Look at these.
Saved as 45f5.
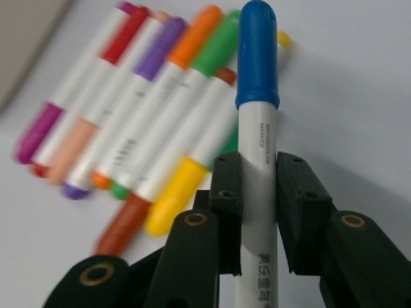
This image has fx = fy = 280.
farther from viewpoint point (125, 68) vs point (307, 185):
point (125, 68)
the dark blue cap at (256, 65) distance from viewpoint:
9.0 centimeters
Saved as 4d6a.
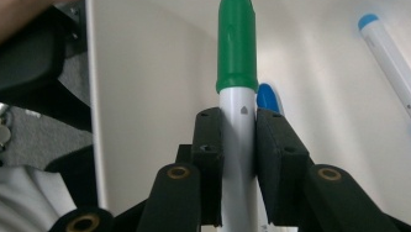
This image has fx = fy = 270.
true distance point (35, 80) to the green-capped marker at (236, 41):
27.9 centimeters
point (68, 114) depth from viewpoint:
45.4 centimeters
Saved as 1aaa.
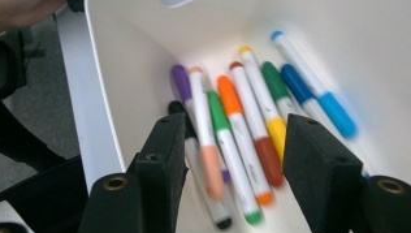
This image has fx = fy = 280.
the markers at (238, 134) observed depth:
26.6 centimeters
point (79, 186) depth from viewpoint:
43.0 centimeters
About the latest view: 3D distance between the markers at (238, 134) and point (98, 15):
15.4 centimeters
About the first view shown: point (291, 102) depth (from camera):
15.9 centimeters
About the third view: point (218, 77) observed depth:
30.5 centimeters
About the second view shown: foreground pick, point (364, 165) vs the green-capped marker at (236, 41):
the green-capped marker at (236, 41)
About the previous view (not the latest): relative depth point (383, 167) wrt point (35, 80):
-10.8 centimeters
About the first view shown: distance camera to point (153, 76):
18.1 centimeters
